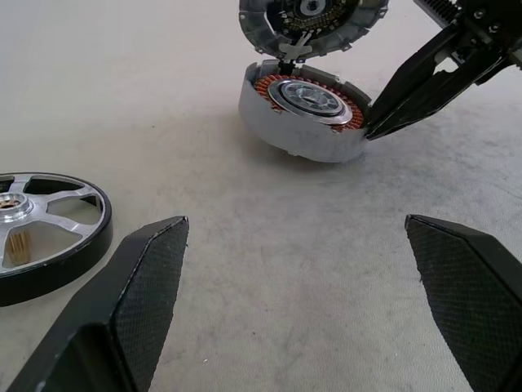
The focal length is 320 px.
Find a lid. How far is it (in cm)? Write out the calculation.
Pixel: (292, 30)
Endpoints: (243, 31), (367, 31)
Span in the image = 367 − 243 = 124 px
Real span ≈ 6.4 cm
Distance from the camera = focal length × real span ÷ span in the image = 320 × 6.4 ÷ 124 = 16.5 cm
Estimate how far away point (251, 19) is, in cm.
16.3
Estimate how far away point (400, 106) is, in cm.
18.4
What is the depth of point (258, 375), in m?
0.100
